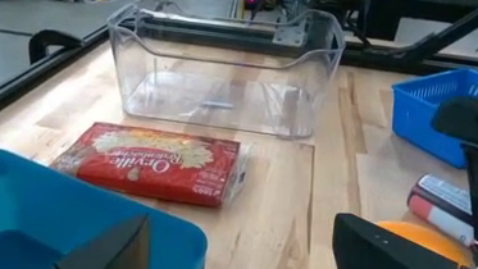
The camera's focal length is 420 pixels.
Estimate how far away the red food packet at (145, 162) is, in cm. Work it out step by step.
Physical span ≈ 16.3 cm
Edge pixels: (66, 151), (241, 176)
Apparent span = sqrt((241 - 66)^2 + (176 - 151)^2) = 177 px
Distance from the camera = focal length * physical span / apparent span = 420 * 16.3 / 177 = 38.7 cm
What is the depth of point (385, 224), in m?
0.310
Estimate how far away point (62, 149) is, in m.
0.419
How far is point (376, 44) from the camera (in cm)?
76.7
